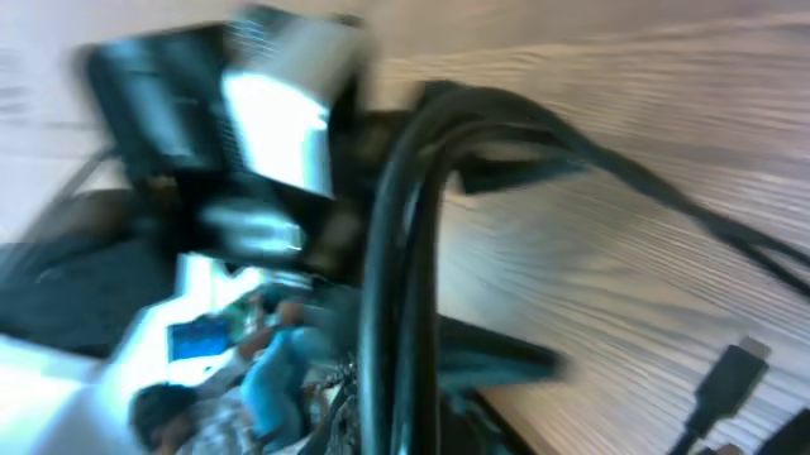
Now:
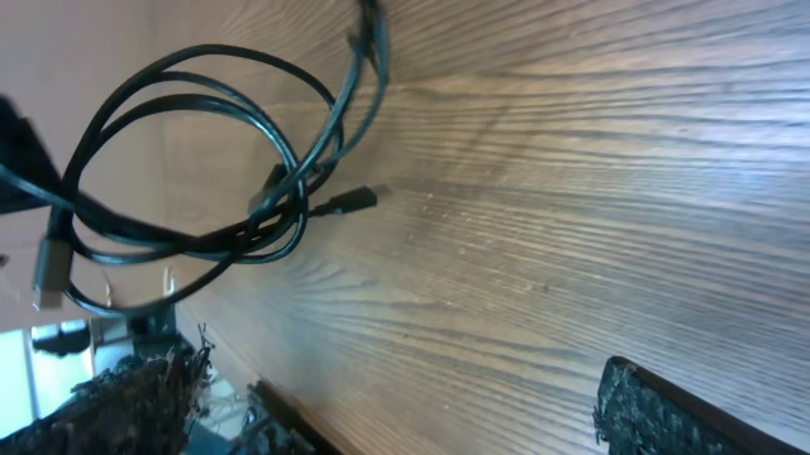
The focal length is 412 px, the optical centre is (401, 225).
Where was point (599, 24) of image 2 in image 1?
out of view
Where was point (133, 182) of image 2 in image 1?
hidden
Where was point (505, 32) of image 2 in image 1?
out of view
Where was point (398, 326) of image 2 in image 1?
[656, 332]
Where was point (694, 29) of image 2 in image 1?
out of view
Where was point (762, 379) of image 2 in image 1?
out of view
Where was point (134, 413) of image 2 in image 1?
on the gripper
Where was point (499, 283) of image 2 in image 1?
out of view
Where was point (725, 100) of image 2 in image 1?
out of view
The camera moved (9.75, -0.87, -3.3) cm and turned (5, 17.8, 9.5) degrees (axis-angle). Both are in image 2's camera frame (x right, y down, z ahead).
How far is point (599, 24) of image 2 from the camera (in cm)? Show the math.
Same point in image 1: out of view, so can't triangulate
Depth ≈ 21.0 cm
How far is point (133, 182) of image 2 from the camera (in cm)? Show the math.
Same point in image 1: hidden, so can't triangulate
Depth ≈ 79.4 cm
